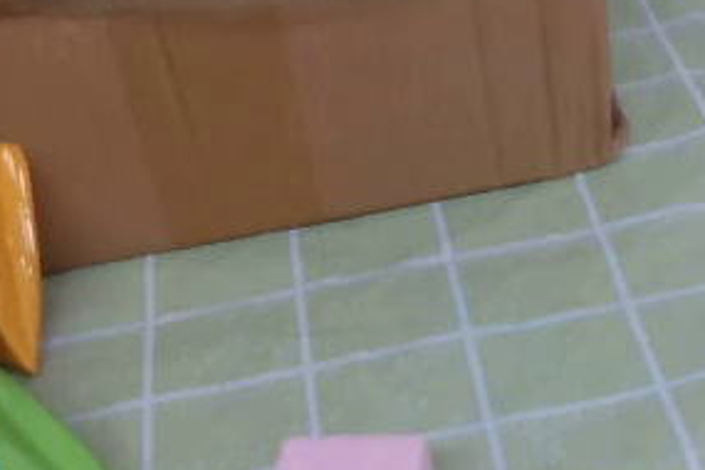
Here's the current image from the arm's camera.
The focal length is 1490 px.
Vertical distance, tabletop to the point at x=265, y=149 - 3.6 cm.
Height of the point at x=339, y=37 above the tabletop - 7.2 cm.
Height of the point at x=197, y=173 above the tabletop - 3.1 cm.
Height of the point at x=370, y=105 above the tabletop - 4.5 cm.
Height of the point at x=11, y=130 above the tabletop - 5.8 cm.
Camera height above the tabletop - 28.3 cm.
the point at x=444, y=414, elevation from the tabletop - 0.0 cm.
